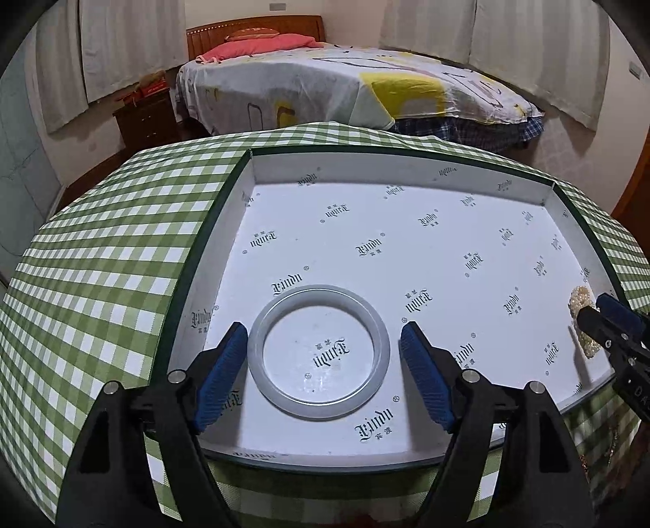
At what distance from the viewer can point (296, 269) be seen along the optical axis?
0.15 metres

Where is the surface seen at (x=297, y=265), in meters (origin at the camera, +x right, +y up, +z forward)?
(-0.016, -0.002, 0.152)

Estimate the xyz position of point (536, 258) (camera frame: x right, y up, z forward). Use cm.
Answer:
(17.7, 0.3, 15.4)

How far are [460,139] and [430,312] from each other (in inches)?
22.43

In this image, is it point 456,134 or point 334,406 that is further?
point 456,134

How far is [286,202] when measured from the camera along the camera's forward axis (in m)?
0.19

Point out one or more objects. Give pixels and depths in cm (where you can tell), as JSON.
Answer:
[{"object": "green checked cloth", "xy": [102, 264]}, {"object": "white printed box tray", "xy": [366, 167], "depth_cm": 19.7}, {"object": "pearls", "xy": [581, 301]}, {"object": "dark nightstand", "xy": [146, 118], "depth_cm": 121.8}, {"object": "pale translucent bangle", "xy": [321, 293]}, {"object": "bed", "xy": [325, 85], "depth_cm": 35.1}]

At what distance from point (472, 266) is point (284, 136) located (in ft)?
0.82

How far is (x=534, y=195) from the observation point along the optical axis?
0.20 m

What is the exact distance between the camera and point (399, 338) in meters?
0.12

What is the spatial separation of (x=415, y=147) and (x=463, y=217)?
0.582 ft

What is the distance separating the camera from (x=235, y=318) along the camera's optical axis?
0.13 meters

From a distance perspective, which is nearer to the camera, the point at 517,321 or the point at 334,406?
the point at 334,406

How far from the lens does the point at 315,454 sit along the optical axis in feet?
0.28

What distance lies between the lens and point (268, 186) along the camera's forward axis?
204mm

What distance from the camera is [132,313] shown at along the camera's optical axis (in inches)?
5.01

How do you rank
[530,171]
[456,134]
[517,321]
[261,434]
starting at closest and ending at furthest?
[261,434], [517,321], [530,171], [456,134]

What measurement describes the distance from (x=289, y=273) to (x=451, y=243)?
0.11 m
